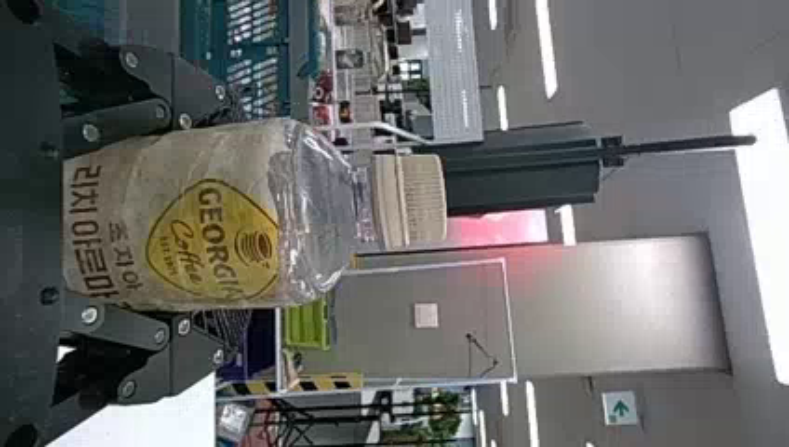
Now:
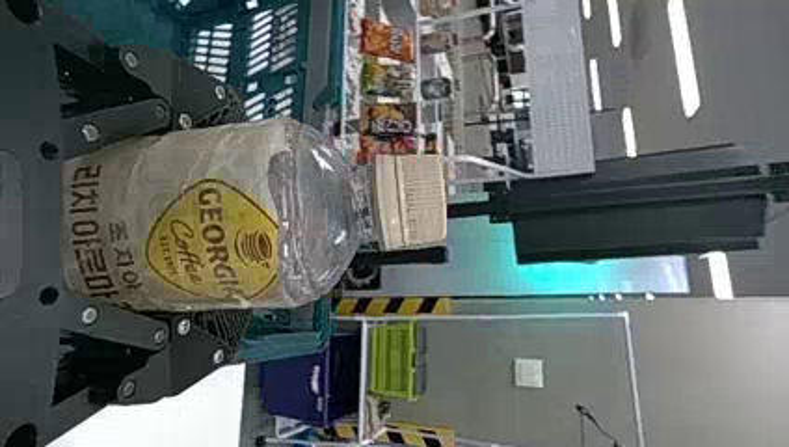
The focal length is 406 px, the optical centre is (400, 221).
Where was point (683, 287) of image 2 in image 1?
[543, 237]
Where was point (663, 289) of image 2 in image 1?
[527, 239]
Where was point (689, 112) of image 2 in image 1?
[549, 94]
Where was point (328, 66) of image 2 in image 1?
[308, 41]
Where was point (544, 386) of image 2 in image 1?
[439, 325]
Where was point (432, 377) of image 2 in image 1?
[341, 328]
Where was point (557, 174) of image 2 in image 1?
[453, 141]
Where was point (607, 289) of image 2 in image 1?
[484, 242]
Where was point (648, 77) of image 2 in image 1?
[518, 59]
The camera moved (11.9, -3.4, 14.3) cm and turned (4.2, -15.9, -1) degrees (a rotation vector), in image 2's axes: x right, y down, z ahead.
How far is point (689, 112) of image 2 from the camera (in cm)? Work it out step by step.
In image 1: (549, 94)
Lens distortion: small
Corrected for the turn = (549, 94) rotated by (-4.2, 15.9, 1) degrees = (693, 113)
Parallax in x = 693 - 689 = 4 px, too small to triangulate
Estimated depth ≈ 370.4 cm
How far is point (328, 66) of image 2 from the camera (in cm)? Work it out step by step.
In image 1: (308, 41)
Lens distortion: small
Corrected for the turn = (308, 41) rotated by (-4.2, 15.9, 1) degrees = (426, 79)
Parallax in x = 426 - 328 = 98 px
Pixels from centre = 426 - 400 = 26 px
Depth = (focal length * move right - pixels from centre * move ahead) / parallax = (406 * 11.9 - 26 * 14.3) / 98 = (4831.4 - 371.8) / 98 = 4459.6 / 98 = 45.5 cm
